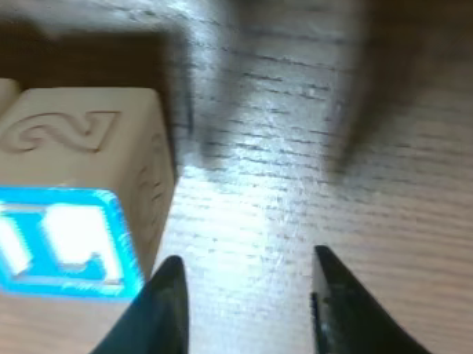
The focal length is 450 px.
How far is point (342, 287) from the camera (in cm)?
7.3
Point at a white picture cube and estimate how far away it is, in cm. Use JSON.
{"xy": [57, 194], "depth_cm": 7.3}
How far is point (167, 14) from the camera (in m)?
0.085
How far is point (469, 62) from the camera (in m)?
0.084
